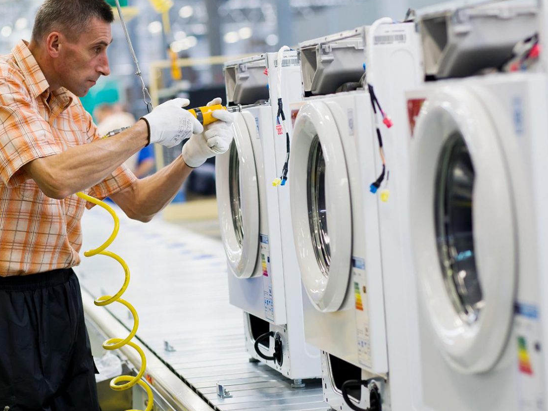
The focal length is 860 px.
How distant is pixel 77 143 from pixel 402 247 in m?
1.22

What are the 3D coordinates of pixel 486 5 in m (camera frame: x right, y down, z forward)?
(0.47, -0.44, 1.93)

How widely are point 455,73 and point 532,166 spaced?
443 mm

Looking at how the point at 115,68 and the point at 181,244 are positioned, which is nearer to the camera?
the point at 181,244

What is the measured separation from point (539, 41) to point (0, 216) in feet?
5.59

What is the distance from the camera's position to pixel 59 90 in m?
2.88

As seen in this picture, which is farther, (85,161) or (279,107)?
(279,107)

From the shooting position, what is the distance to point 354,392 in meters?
2.69

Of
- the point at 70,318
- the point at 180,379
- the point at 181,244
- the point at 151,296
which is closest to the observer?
the point at 70,318

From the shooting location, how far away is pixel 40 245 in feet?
8.97

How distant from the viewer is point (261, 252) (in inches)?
127

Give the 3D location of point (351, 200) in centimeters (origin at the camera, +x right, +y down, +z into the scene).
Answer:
(22, -1, 240)

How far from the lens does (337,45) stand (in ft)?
8.71

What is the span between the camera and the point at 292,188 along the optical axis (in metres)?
2.78

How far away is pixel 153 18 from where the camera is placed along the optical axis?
25.0 meters

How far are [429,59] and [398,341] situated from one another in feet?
2.63

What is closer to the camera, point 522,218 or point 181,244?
point 522,218

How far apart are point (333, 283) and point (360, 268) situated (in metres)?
0.11

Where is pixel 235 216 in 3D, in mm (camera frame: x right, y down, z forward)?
(-158, 44, 3585)

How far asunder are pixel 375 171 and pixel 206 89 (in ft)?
27.6

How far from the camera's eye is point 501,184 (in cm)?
166

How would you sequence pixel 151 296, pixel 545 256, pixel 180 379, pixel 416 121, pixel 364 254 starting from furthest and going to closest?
pixel 151 296 > pixel 180 379 > pixel 364 254 > pixel 416 121 > pixel 545 256

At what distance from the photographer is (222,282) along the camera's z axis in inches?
217
